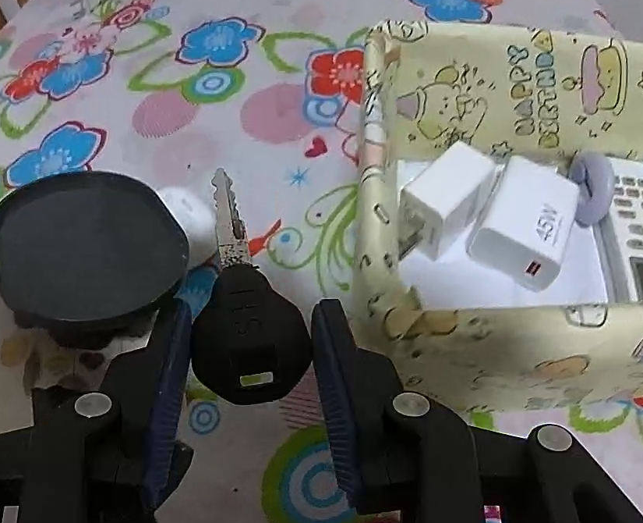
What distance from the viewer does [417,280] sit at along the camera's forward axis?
0.24 m

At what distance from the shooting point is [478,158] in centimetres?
22.5

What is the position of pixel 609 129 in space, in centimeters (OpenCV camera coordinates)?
(16.9, -6.7, 23.4)

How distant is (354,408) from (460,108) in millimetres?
195

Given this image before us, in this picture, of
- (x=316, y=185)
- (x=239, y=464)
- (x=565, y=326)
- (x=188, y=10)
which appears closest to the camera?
(x=565, y=326)

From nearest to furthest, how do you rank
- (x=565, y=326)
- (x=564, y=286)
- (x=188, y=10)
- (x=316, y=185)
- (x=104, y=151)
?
(x=565, y=326)
(x=564, y=286)
(x=316, y=185)
(x=104, y=151)
(x=188, y=10)

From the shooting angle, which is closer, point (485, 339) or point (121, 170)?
point (485, 339)

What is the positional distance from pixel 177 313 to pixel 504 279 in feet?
0.58

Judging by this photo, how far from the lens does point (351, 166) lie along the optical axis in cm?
28.8

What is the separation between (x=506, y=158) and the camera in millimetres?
258

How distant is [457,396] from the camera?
6.70 inches

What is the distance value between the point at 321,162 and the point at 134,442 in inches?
9.42

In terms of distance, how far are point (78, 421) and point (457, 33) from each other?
0.21 metres

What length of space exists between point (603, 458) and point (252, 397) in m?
0.18

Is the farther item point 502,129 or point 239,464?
point 502,129

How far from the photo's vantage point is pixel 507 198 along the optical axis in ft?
0.74

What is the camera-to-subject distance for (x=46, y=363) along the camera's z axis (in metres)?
0.11

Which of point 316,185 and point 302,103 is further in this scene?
point 302,103

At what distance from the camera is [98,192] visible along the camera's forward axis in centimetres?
13.4

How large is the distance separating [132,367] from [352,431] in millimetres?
44

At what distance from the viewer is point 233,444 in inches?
8.04

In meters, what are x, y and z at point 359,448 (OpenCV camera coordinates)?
(0.007, 0.031, 0.077)

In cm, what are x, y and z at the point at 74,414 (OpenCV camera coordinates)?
(-4.1, 2.8, 7.3)
